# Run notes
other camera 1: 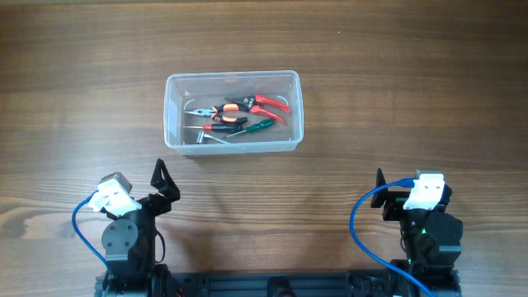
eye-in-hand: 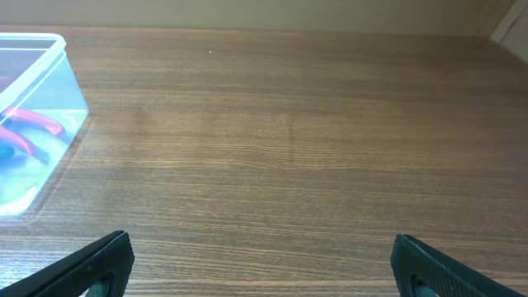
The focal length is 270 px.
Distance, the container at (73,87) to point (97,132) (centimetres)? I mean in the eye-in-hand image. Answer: roughly 5.8cm
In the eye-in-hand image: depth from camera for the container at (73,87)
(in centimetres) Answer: Roughly 31.3cm from the viewpoint.
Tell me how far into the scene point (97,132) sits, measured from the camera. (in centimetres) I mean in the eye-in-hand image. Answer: 33.0cm, roughly.
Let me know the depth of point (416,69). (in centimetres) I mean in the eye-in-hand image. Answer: Close to 47.6cm.
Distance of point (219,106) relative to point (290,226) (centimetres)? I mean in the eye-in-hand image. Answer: 20.3cm or so.
